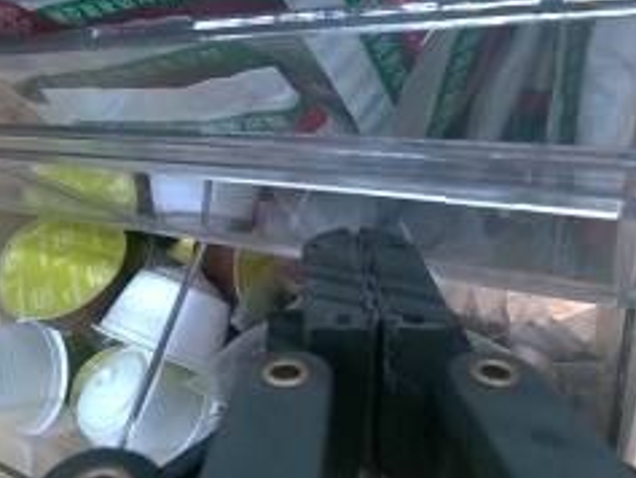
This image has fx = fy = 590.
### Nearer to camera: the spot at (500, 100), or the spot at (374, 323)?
spot at (374, 323)

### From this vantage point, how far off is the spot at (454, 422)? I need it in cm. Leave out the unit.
6.8

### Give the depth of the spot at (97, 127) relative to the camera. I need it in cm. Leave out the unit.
10.7

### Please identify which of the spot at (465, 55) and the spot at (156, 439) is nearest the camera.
spot at (465, 55)

